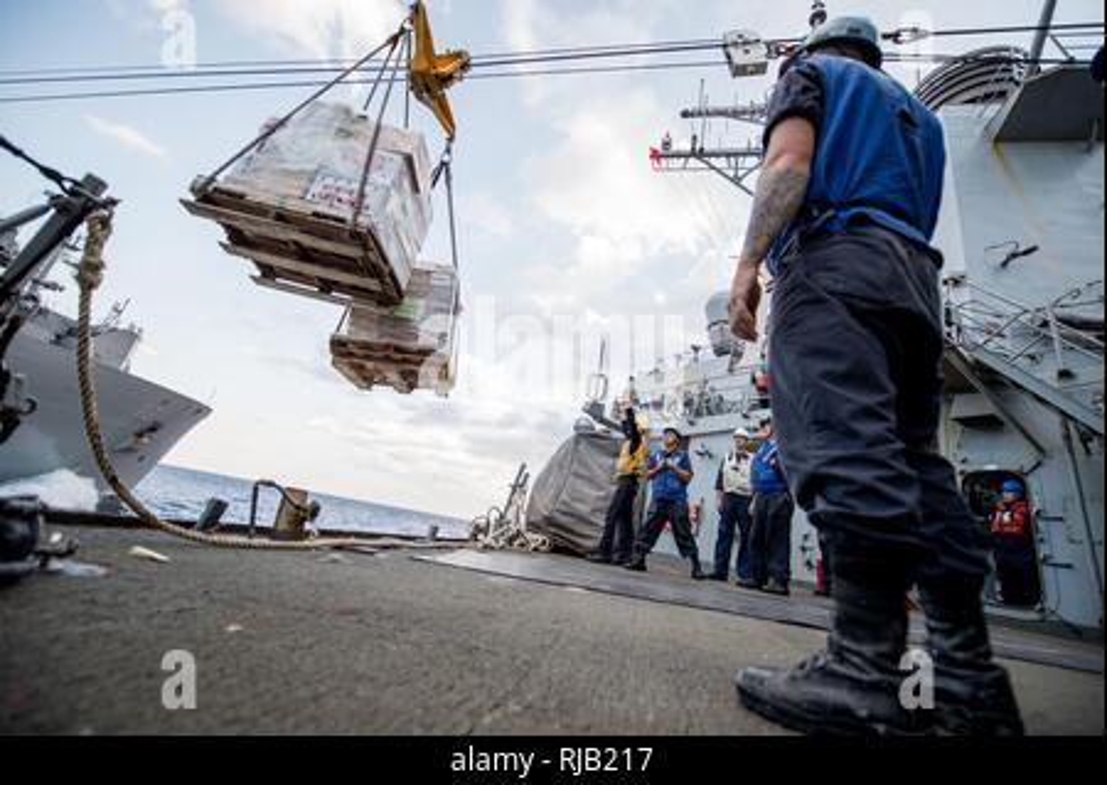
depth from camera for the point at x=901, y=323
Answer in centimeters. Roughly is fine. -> The camera is 146 cm from the point at x=901, y=323.
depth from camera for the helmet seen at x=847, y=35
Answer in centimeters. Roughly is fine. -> The camera is 184 cm from the helmet seen at x=847, y=35.
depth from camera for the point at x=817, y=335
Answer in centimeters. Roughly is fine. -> The camera is 145 cm from the point at x=817, y=335.
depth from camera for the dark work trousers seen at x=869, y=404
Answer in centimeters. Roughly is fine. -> The camera is 137 cm from the dark work trousers seen at x=869, y=404.
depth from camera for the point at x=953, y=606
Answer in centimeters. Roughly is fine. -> The camera is 141 cm from the point at x=953, y=606.
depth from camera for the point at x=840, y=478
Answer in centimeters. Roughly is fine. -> The camera is 135 cm from the point at x=840, y=478.
